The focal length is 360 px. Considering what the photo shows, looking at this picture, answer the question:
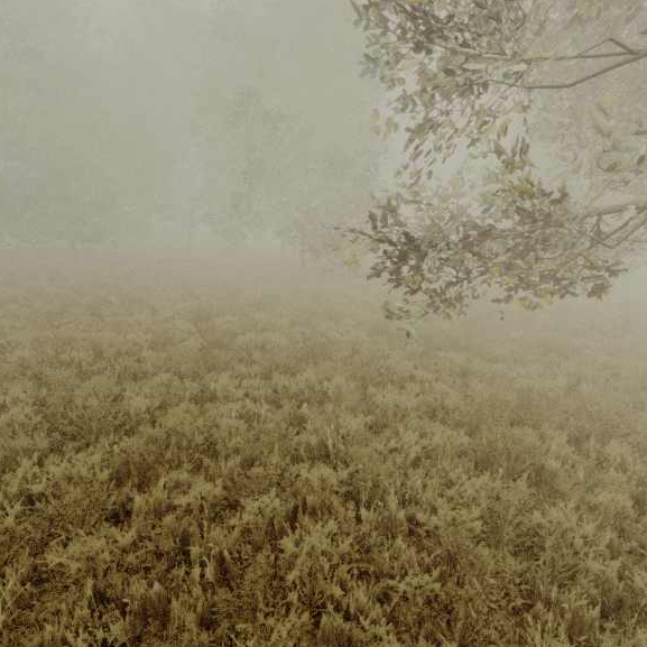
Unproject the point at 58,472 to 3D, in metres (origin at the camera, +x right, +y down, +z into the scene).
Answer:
(-2.66, 1.49, 3.55)

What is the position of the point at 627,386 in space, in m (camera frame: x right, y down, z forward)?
(5.71, 1.18, 6.89)

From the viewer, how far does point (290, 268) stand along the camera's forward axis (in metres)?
20.6

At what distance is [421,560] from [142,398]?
14.4 feet

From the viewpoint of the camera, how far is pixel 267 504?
3724mm

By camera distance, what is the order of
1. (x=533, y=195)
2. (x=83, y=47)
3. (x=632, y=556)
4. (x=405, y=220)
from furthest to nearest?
1. (x=83, y=47)
2. (x=405, y=220)
3. (x=632, y=556)
4. (x=533, y=195)

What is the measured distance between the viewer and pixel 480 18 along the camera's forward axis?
497cm

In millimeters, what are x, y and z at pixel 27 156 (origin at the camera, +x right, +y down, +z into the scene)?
(-14481, -8162, 17160)

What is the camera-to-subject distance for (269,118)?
15609 millimetres

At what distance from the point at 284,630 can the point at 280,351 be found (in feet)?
18.3

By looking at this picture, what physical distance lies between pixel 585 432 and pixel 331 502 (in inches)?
167

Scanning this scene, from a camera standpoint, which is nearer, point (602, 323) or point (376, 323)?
point (376, 323)

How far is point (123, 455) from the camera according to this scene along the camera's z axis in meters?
3.91

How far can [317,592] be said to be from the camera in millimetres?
2923

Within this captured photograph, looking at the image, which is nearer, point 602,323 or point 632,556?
point 632,556

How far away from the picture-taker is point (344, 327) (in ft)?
33.4

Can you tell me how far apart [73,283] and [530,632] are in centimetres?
1724

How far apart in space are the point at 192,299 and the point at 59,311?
3.71 m

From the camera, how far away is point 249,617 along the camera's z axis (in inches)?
111

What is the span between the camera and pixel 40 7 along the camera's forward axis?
735 inches

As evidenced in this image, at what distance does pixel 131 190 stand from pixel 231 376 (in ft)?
75.0

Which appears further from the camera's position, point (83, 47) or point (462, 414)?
point (83, 47)

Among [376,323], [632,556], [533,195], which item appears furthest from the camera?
[376,323]
